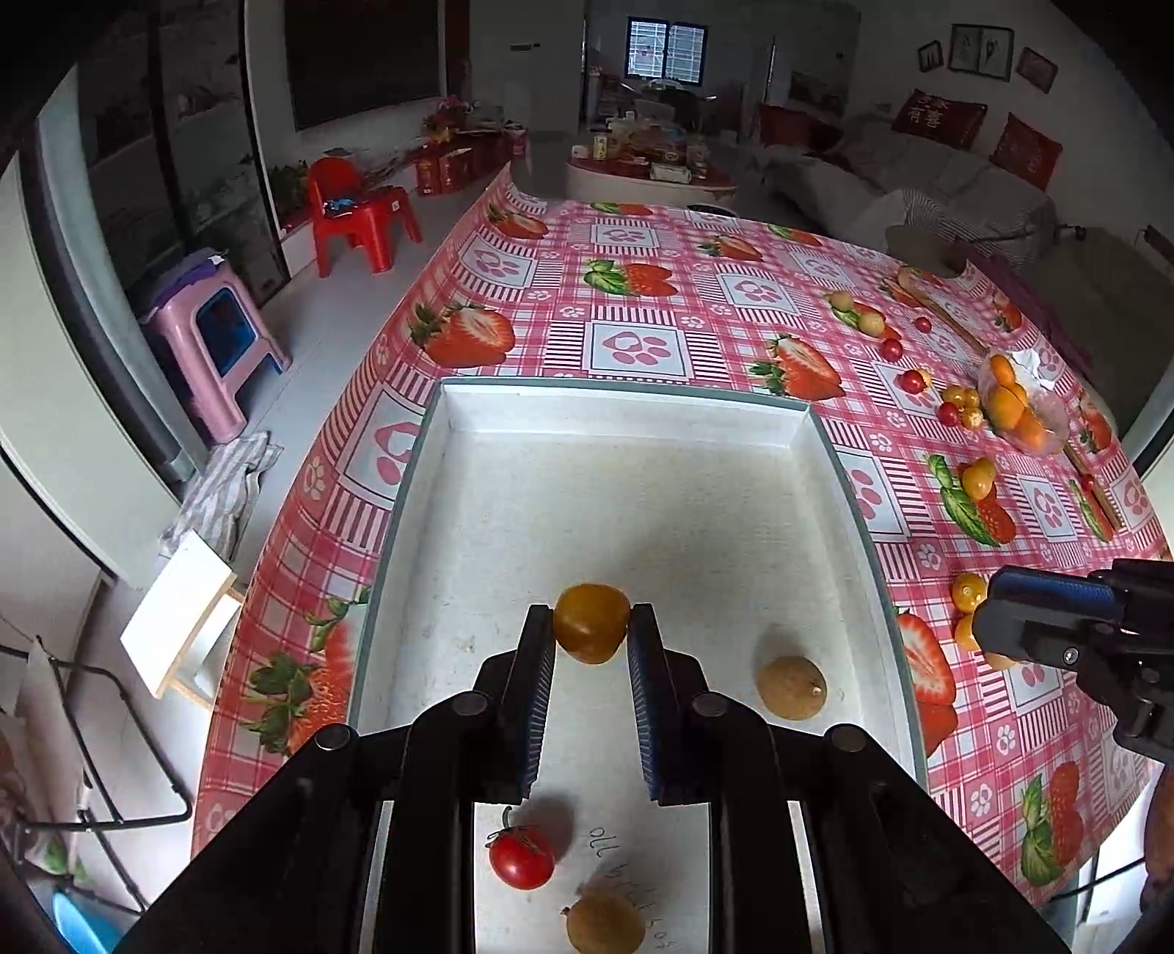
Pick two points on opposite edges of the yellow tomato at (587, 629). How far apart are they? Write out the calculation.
Actual span ≈ 2.2 cm
Edges: (580, 662), (597, 584)
Span in the image = sqrt((597 - 580)^2 + (662 - 584)^2) = 80 px
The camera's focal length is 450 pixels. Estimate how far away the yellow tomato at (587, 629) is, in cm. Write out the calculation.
Depth = focal length * actual span / span in the image = 450 * 2.2 / 80 = 12.4 cm
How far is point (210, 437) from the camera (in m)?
0.946
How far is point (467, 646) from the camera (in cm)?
17.4
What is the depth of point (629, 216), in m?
0.502
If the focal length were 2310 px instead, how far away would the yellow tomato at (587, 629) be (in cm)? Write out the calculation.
Depth = focal length * actual span / span in the image = 2310 * 2.2 / 80 = 63.5 cm
